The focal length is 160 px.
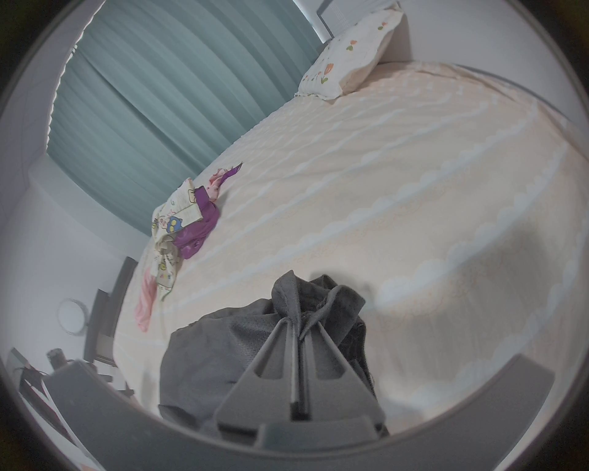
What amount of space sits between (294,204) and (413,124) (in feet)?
0.708

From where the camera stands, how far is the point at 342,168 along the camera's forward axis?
20.1cm

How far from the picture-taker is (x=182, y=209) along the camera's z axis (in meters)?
0.310

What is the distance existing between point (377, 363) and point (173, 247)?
0.442 meters

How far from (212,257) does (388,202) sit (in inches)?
11.21

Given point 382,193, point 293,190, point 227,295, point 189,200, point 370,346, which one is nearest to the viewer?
point 370,346

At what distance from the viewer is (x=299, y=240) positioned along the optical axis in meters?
0.179

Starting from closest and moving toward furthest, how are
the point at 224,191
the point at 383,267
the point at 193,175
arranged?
1. the point at 383,267
2. the point at 224,191
3. the point at 193,175

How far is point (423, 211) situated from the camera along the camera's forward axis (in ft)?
0.377

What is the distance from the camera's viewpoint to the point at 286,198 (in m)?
0.235

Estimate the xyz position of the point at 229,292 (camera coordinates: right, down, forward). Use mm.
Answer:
(-86, 76, 199)

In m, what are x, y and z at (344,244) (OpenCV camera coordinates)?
(0.048, 0.008, 0.145)

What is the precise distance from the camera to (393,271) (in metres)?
0.109

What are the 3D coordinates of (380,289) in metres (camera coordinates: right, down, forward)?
(0.065, 0.041, 0.108)

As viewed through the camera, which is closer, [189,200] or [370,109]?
[370,109]

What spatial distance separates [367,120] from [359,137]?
0.062m

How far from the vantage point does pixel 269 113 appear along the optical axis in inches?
45.69

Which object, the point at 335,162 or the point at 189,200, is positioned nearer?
the point at 335,162

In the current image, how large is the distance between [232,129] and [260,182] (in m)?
1.327

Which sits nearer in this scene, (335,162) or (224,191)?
(335,162)

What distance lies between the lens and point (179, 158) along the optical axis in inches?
50.61

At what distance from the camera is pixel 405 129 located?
17.3cm

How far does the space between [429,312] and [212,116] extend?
1.693m
